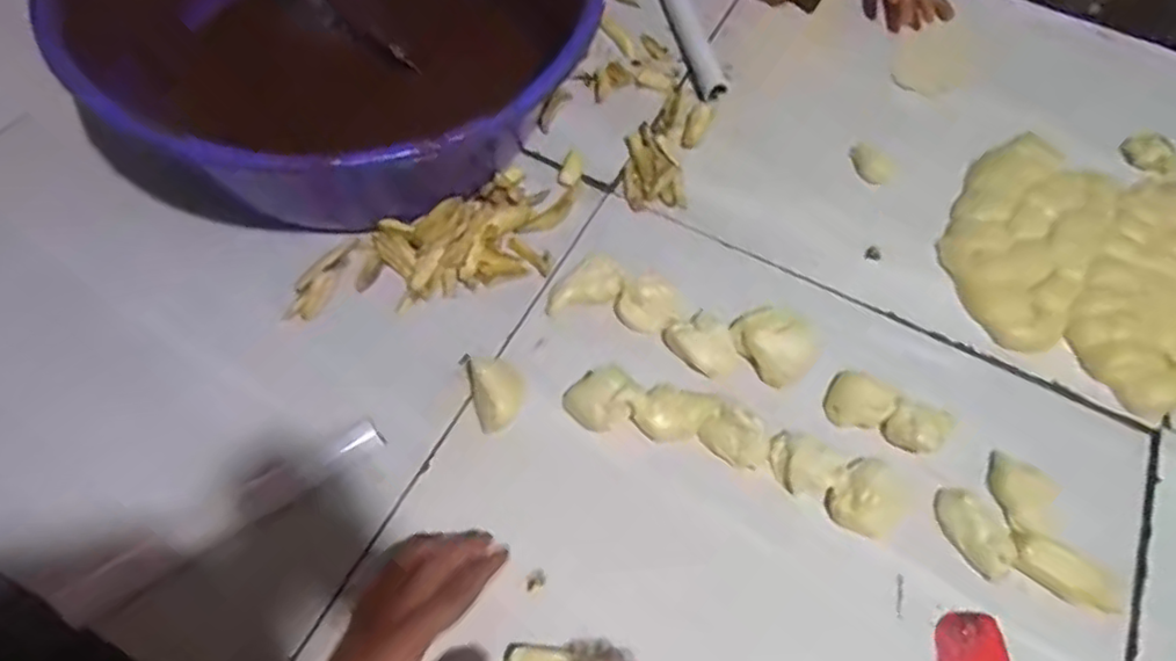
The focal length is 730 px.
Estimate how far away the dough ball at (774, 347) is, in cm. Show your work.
Edges: (747, 311), (801, 377)
Physical size ≈ 6.9 cm
Size in pixels = √((801 - 747)² + (377 - 311)²) = 85 px
Distance from the camera = focal length · physical size / size in pixels = 730 · 6.9 / 85 = 59.3 cm
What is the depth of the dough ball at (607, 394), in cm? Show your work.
Edges: (627, 373), (578, 423)
Physical size ≈ 5.3 cm
Size in pixels = √((627 - 578)² + (423 - 373)²) = 70 px
Distance from the camera = focal length · physical size / size in pixels = 730 · 5.3 / 70 = 55.3 cm
